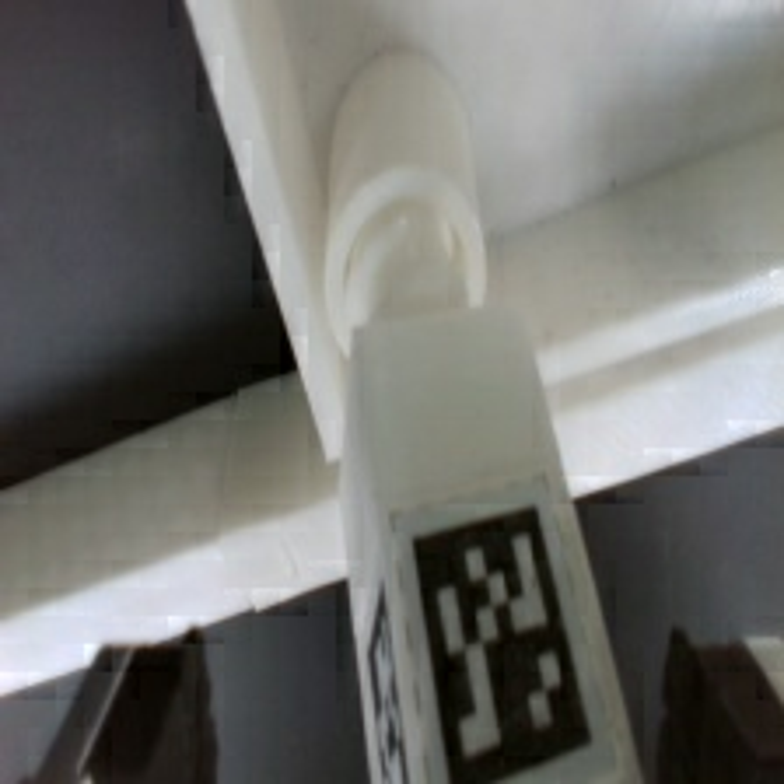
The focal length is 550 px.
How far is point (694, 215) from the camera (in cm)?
13.0
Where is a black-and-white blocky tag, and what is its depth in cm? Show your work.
Position in the image: (509, 691)
Edge pixels: (431, 663), (564, 632)
Size in the image = √((564 - 431)² + (663 - 632)²) = 137 px
Real size ≈ 2.0 cm
Distance = focal length × real size / size in the image = 550 × 2.0 / 137 = 8.0 cm
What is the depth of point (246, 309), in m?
0.15
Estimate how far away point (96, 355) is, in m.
0.15
